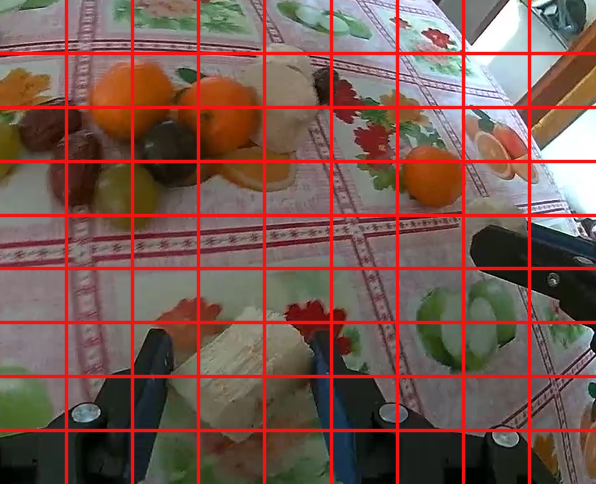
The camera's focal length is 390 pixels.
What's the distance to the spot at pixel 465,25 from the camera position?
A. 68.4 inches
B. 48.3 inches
B.
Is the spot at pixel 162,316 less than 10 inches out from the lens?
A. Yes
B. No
A.
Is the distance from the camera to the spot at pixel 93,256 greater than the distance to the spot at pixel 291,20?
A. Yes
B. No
B.
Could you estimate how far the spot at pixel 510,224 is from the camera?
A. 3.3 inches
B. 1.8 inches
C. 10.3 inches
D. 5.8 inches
D.
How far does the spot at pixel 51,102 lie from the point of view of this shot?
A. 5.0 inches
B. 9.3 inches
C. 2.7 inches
A.
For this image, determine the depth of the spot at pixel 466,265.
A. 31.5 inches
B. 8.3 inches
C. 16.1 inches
B.
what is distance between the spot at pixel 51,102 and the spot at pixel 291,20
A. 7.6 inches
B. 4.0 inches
A.
